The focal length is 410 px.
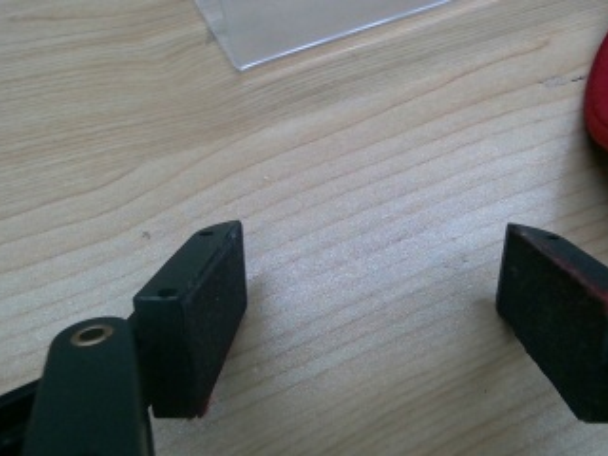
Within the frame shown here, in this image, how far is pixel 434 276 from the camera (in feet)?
0.36

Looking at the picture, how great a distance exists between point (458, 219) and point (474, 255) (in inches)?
0.47

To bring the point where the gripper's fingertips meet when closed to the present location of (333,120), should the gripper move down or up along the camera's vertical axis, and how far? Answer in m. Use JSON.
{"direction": "up", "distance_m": 0.042}

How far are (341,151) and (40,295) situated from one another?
0.09 meters

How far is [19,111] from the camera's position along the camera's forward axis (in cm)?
14.8

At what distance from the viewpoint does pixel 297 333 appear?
0.342 feet

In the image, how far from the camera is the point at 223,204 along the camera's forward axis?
0.12m

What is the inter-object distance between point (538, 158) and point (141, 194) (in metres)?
0.12

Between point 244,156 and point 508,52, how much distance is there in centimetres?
10.7

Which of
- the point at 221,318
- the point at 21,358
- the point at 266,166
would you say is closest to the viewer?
the point at 221,318

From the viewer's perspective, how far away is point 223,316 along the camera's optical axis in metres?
0.08

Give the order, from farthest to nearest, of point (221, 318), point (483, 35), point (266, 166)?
1. point (483, 35)
2. point (266, 166)
3. point (221, 318)

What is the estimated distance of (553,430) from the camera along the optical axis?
0.291 ft

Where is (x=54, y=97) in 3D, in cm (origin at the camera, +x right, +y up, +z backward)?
(-8.8, 4.6, -15.0)

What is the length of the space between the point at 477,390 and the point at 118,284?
3.79 inches

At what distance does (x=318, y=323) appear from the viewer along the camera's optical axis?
0.10m

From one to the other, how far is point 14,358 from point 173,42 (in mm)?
120

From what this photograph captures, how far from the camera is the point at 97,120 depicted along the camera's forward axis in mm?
144

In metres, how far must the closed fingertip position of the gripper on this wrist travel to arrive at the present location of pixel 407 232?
0.01

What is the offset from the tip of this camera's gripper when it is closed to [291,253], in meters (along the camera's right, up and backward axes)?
(-0.021, -0.001, -0.004)

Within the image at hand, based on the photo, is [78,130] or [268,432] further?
[78,130]

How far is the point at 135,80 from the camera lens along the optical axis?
152mm

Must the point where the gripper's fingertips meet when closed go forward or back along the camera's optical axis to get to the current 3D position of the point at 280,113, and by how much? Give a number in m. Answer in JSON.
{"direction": "forward", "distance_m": 0.029}

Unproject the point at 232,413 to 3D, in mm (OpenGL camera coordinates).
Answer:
(-16, -43, -96)

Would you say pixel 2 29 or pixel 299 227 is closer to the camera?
pixel 299 227

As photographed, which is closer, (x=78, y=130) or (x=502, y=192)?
(x=502, y=192)

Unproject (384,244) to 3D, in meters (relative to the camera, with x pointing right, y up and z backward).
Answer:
(0.023, -0.005, -0.114)
